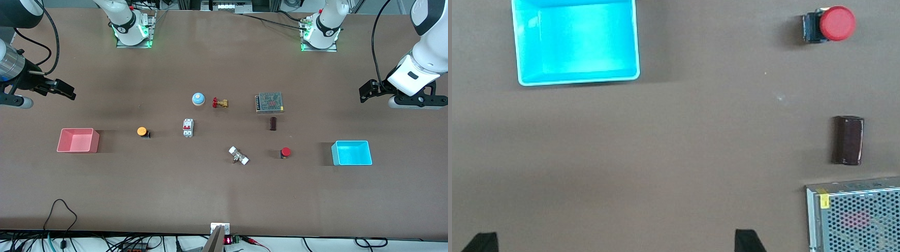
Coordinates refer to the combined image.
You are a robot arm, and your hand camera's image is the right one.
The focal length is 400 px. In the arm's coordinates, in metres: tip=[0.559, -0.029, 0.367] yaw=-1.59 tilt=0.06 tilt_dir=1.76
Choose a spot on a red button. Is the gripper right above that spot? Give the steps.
Red button: at (837, 23)
Spot straight below the gripper: (653, 106)
Error right in the picture ≈ 0.212 m
Error up in the picture ≈ 0.103 m
Picture right, in the arm's axes = (cos(yaw), sin(yaw)) = (cos(-1.59), sin(-1.59)) = (-0.019, -1.000)
Picture up, in the arm's axes = (-sin(yaw), cos(yaw)) = (1.000, -0.019)
Move = error right × picture right + error up × picture up = 0.212 × (-0.019, -1.000) + 0.103 × (1.000, -0.019) = (0.099, -0.214) m
Target = tip + move = (0.559, -0.029) + (0.099, -0.214) = (0.658, -0.243) m
Distance to move = √(0.099² + (-0.214)²) = 0.236 m
Lined up (within 0.02 m)? 0.236 ≥ 0.02, so no
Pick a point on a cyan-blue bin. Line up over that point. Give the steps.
Cyan-blue bin: at (578, 34)
Spot straight below the gripper: (653, 106)
Error right in the picture ≈ -0.100 m
Error up in the picture ≈ 0.099 m
Picture right, in the arm's axes = (cos(yaw), sin(yaw)) = (cos(-1.59), sin(-1.59)) = (-0.019, -1.000)
Picture up, in the arm's axes = (-sin(yaw), cos(yaw)) = (1.000, -0.019)
Move = error right × picture right + error up × picture up = -0.100 × (-0.019, -1.000) + 0.099 × (1.000, -0.019) = (0.101, 0.098) m
Target = tip + move = (0.559, -0.029) + (0.101, 0.098) = (0.660, 0.069) m
Distance to move = √(0.101² + 0.098²) = 0.141 m
Lined up before the move (within 0.02 m)? 0.141 ≥ 0.02, so no
